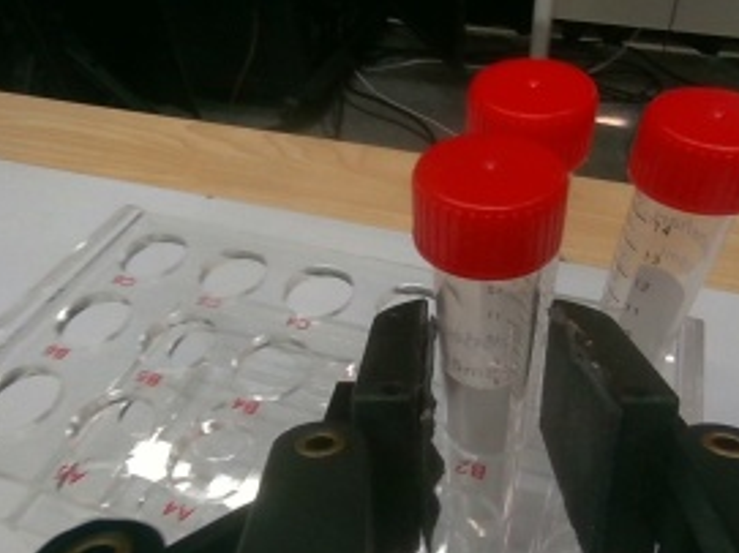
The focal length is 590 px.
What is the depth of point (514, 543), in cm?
10.3
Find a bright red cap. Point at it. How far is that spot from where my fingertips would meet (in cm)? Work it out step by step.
Where the fingertips would meet: at (476, 355), depth ≈ 11.2 cm
Bright red cap: at (533, 96), depth ≈ 9.2 cm
Forward = object depth − fingertip depth = 9.2 − 11.2 = -2.0 cm
Right of the fingertips ≈ 0.7 cm
Down from the fingertips ≈ -4.1 cm
Total distance = √(forward² + right² + down²) = √((-2.0)² + 0.7² + (-4.1)²) = 4.6 cm
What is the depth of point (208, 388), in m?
0.128
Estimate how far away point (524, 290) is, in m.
0.070
